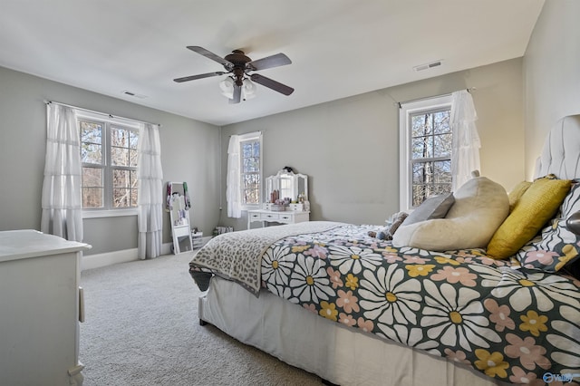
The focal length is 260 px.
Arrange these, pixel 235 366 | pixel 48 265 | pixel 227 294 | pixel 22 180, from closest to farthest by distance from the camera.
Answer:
pixel 48 265 → pixel 235 366 → pixel 227 294 → pixel 22 180

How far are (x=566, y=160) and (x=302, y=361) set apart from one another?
1848 millimetres

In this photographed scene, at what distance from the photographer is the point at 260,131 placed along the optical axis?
5.09m

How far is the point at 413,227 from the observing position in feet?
4.91

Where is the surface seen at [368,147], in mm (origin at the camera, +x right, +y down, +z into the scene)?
(1158, -676, 3883)

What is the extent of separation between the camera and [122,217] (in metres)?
4.27

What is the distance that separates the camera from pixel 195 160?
5.32m

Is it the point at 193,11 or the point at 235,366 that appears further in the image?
the point at 193,11

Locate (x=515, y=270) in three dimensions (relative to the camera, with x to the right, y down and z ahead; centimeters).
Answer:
(96, 33, 112)

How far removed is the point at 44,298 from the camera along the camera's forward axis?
122 centimetres

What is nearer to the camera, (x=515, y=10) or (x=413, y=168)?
(x=515, y=10)

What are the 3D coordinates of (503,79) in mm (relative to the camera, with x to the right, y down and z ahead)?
(2404, -1281, 2961)

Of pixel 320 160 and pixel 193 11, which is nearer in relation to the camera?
pixel 193 11

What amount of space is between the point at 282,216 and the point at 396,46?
2.83 metres

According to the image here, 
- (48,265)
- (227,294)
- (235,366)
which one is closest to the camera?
(48,265)

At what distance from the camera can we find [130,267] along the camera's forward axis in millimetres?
3902

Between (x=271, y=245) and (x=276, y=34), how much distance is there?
1.95 meters

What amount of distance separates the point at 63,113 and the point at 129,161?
1.07m

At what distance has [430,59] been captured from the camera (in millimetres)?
2938

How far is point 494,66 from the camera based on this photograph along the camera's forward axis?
3.01 metres

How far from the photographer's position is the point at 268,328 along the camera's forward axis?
1.78 meters

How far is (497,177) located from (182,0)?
11.8ft

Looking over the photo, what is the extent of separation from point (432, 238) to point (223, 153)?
5.01 m
